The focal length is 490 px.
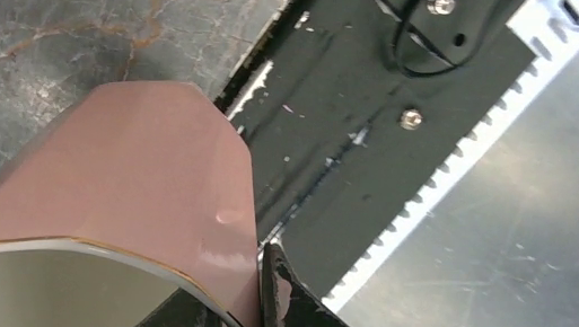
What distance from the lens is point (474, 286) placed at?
0.314 metres

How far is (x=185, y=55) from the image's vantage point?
0.717 ft

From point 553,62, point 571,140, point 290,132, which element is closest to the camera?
point 290,132

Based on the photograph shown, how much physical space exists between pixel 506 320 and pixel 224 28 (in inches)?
10.47

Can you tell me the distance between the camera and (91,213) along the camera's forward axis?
96 mm

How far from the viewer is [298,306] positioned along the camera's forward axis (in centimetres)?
9.4

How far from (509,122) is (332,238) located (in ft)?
0.374

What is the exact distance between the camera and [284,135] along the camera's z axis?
244mm

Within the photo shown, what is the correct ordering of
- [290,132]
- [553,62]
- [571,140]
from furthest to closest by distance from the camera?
[571,140] → [553,62] → [290,132]

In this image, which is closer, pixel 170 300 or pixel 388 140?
pixel 170 300

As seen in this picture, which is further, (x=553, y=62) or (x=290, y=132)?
(x=553, y=62)

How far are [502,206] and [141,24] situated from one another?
224 mm

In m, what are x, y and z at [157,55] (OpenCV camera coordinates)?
(-0.059, -0.048, 0.215)

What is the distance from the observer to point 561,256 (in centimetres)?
32.2

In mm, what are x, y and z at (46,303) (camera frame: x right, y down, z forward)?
(-72, 42, 137)

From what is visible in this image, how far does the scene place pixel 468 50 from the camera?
0.244 m

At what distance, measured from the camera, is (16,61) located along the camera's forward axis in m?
0.201

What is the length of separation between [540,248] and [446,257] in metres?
0.065

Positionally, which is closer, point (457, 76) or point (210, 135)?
point (210, 135)

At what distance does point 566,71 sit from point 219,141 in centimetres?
21.0

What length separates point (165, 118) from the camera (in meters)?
0.143

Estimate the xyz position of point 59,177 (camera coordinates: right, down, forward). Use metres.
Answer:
(-0.052, 0.003, 0.106)

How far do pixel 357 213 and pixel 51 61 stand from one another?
169mm
